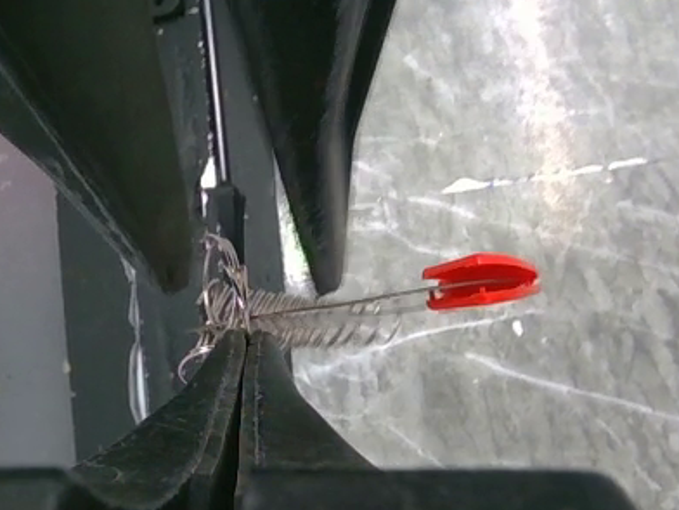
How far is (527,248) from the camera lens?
40.1cm

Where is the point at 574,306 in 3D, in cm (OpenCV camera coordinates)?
(13.0, 2.9, 39.4)

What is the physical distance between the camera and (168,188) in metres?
0.130

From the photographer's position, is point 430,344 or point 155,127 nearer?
point 155,127

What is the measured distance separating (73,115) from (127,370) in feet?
1.187

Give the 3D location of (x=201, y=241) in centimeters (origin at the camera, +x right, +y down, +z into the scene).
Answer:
(-8.9, -0.8, 43.3)

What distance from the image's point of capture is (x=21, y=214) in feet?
1.513

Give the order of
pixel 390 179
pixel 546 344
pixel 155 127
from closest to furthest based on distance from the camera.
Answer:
pixel 155 127, pixel 546 344, pixel 390 179

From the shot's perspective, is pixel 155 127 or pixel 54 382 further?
pixel 54 382

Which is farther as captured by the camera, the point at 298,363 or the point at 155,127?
the point at 298,363

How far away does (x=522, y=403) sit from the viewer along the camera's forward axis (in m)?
0.393

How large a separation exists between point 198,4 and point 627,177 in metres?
0.292

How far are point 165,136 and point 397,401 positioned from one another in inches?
11.95

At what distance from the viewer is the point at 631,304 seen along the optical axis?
1.275ft

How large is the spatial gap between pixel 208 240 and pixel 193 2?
0.165 metres

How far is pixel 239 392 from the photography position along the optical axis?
4.14 inches

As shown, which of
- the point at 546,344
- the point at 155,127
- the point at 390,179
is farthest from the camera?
the point at 390,179

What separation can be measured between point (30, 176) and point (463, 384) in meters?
0.323

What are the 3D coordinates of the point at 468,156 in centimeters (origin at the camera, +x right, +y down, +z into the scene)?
(7.5, -5.8, 41.4)

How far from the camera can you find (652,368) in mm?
383

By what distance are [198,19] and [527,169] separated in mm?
237

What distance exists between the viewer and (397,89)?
426mm

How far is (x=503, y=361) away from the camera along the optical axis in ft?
1.302
